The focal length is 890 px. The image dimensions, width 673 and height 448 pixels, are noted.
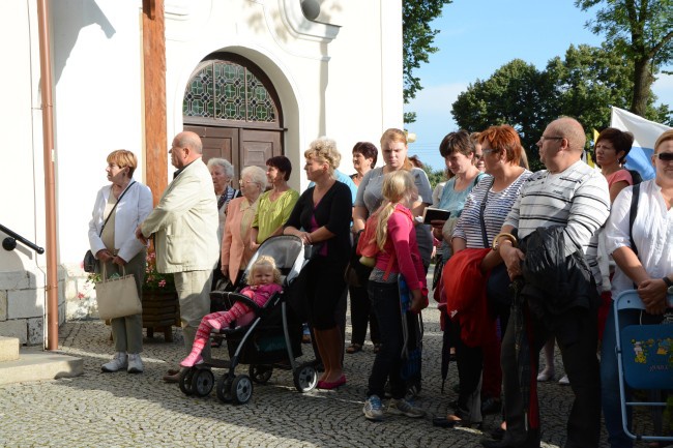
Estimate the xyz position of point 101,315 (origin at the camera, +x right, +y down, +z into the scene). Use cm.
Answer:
(-207, 80, 786)

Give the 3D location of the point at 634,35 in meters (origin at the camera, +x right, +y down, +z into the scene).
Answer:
(7.66, -4.85, 22.91)

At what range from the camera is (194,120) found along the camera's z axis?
44.4 feet

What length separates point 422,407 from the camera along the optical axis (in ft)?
21.3

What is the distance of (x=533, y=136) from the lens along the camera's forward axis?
5906 centimetres

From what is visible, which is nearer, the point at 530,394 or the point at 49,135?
the point at 530,394

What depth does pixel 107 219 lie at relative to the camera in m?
8.09

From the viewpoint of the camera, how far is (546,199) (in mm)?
5109

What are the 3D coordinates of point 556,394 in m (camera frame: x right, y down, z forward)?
(1.69, 1.31, 6.82)

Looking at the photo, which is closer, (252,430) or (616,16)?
(252,430)

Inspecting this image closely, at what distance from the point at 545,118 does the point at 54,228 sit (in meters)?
52.7

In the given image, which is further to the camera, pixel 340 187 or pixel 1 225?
pixel 1 225

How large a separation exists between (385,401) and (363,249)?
114cm

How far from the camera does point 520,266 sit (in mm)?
5039

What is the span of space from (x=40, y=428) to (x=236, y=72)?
9136mm

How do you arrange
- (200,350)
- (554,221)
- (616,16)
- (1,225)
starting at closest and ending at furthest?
(554,221) → (200,350) → (1,225) → (616,16)

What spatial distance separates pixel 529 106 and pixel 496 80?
2790mm

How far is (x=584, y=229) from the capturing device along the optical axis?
16.2ft

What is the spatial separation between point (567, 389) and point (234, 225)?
3.70m

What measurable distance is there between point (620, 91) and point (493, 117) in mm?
8185

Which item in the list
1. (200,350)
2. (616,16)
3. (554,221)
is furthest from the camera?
(616,16)

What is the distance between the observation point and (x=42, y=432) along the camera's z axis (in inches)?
228

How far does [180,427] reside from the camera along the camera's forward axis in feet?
19.3
